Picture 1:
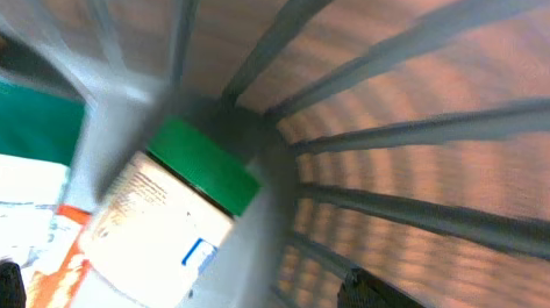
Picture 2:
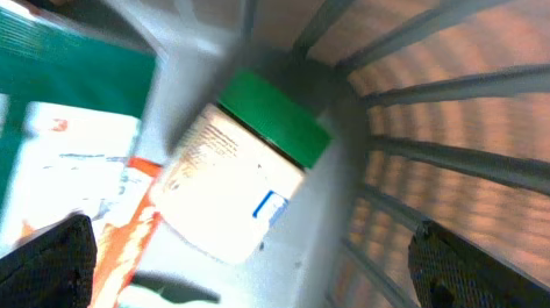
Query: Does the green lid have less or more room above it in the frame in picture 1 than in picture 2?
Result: more
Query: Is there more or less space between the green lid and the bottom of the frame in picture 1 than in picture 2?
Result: less
